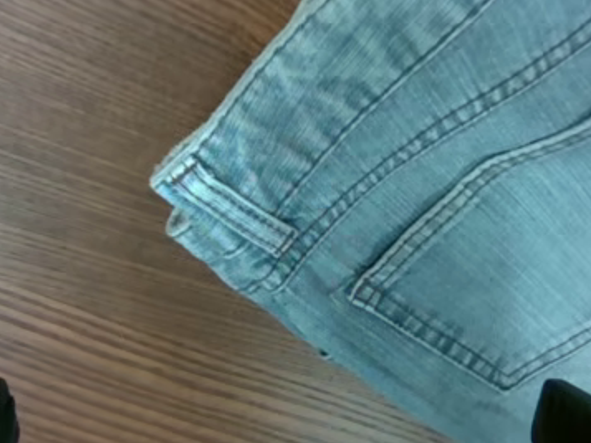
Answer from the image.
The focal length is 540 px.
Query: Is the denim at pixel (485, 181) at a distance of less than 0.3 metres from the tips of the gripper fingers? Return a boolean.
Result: true
